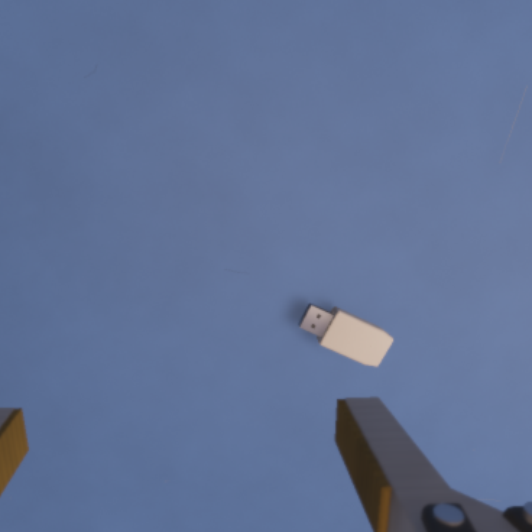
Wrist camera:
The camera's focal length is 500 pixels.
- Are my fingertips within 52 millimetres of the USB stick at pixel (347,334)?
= No
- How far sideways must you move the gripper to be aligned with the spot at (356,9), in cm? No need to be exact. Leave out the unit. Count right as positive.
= 7
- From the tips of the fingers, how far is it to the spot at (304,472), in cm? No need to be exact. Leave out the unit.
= 16
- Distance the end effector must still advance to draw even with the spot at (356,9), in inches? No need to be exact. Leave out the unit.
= 4
